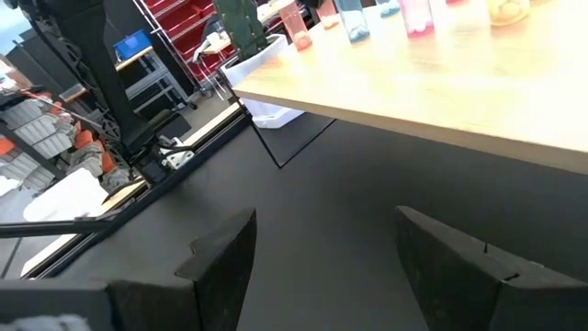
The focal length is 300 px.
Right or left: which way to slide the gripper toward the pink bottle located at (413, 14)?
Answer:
Right, I think.
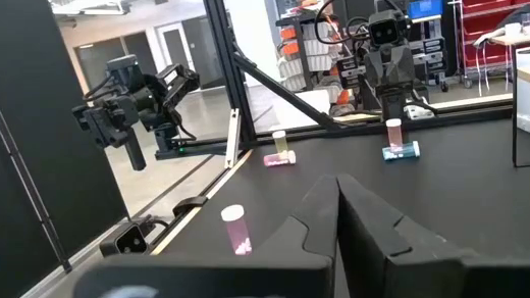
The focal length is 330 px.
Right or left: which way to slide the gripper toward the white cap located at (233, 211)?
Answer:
Left, I think.
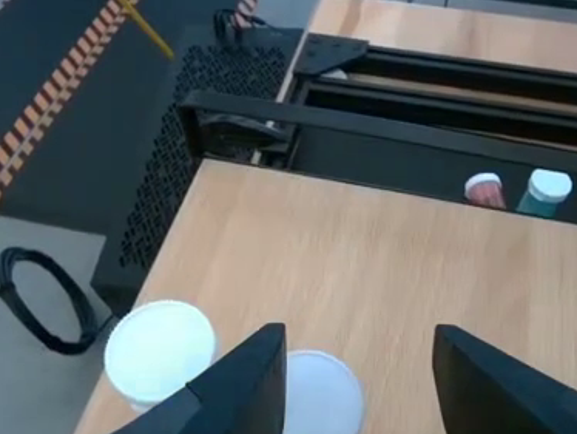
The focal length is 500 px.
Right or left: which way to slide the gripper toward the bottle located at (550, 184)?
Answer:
Right, I think.
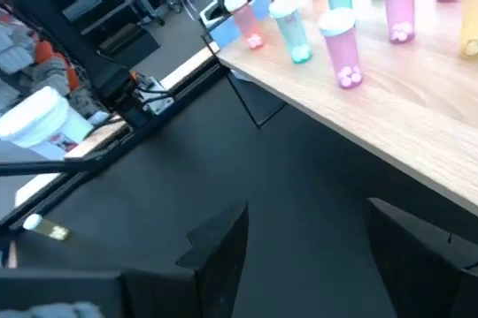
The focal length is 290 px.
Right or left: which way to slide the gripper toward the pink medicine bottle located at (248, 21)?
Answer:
Left, I think.
